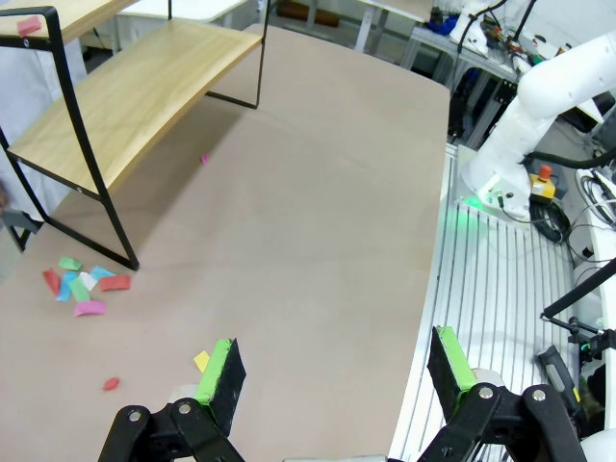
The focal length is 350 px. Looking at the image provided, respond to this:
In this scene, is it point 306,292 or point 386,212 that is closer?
point 306,292

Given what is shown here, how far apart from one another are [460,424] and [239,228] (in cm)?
45.8

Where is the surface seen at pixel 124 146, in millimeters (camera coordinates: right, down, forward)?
(-212, -102, 347)

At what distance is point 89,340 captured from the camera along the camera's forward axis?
0.375 m

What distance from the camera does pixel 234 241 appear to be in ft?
1.625

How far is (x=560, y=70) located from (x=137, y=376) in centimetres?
88.6

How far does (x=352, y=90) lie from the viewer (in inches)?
30.17

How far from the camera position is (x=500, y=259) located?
2.491 feet

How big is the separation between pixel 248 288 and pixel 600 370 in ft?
2.537

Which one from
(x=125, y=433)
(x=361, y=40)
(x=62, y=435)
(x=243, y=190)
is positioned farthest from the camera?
(x=361, y=40)

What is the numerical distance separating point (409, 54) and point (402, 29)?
180.0cm

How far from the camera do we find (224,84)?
0.701 metres

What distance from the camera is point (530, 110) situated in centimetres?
62.7

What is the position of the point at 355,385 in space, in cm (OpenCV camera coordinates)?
(5.4, 18.7, 41.2)

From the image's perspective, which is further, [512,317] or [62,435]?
[512,317]

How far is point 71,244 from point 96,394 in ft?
0.746

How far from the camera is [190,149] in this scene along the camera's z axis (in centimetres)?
57.8

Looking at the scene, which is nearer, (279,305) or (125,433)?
(125,433)

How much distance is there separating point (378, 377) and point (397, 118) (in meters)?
0.557

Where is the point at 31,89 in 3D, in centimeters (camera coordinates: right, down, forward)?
(-51.9, -27.1, 45.0)

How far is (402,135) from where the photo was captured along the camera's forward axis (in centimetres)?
70.5

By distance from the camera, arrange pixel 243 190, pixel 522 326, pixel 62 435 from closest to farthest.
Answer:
1. pixel 62 435
2. pixel 243 190
3. pixel 522 326

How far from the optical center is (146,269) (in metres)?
0.445
